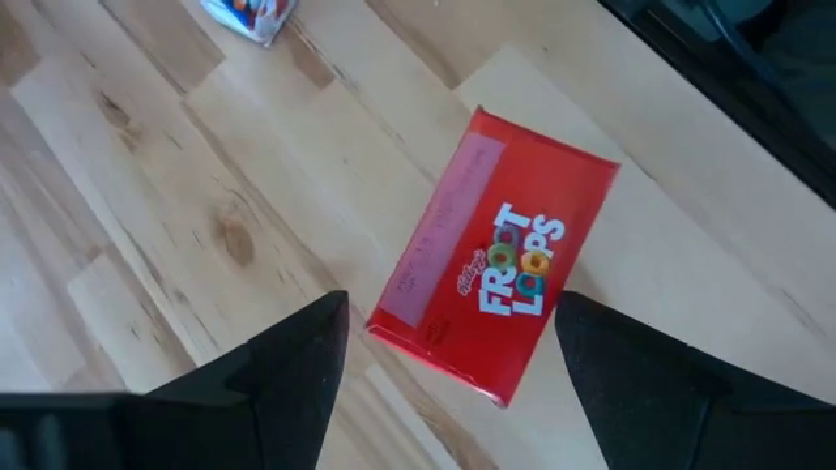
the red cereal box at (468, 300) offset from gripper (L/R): 0.2 centimeters right.
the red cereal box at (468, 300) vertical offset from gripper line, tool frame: 0.4 centimeters up.
